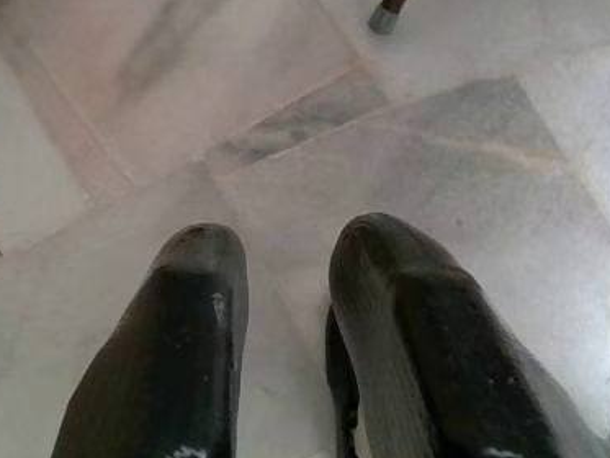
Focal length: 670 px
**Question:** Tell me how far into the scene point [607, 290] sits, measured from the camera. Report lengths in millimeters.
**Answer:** The depth is 692 millimeters.

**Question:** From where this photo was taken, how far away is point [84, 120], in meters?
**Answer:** Roughly 0.702 meters from the viewpoint.

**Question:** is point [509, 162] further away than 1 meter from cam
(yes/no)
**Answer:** no

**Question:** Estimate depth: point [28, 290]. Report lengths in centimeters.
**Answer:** Somewhere near 68.7 centimeters.

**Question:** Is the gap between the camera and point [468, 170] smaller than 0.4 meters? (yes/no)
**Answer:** no

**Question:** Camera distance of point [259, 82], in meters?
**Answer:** Its depth is about 0.705 meters.

